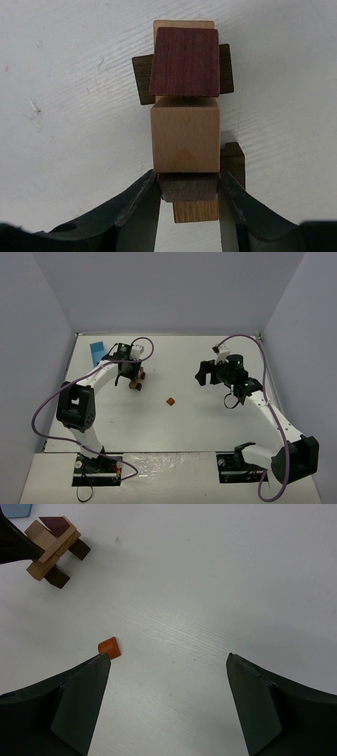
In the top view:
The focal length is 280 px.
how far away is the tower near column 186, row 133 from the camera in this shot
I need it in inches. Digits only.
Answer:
4.7
